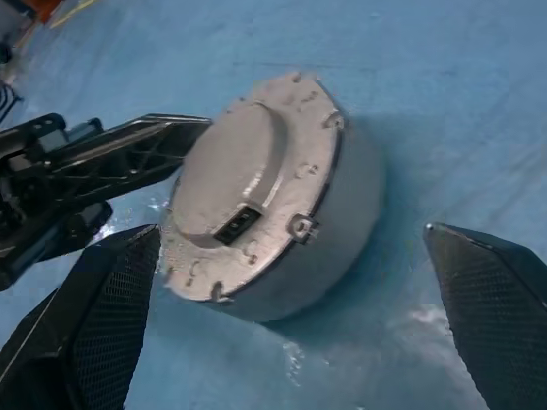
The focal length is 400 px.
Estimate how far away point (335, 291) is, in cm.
16.2
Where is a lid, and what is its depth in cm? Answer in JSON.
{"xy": [244, 193], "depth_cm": 13.3}
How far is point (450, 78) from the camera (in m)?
0.17
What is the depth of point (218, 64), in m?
0.33
